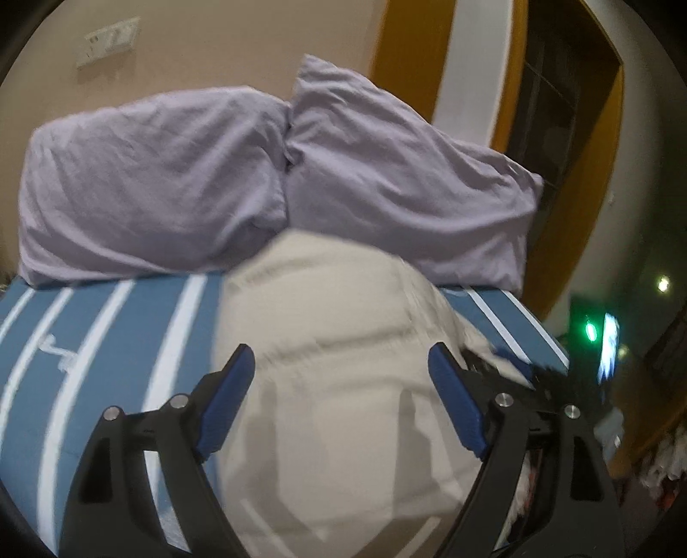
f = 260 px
Q1. how far between pixel <494, 288> and pixel <444, 129>
Measure in metres. Just the number.
A1. 0.390

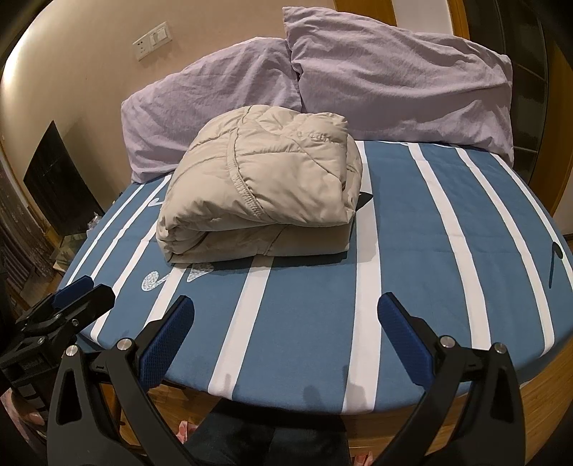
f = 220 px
Q2. how far between pixel <270, 69> and pixel <347, 147>
Measure in metres. Just the number.
A2. 0.352

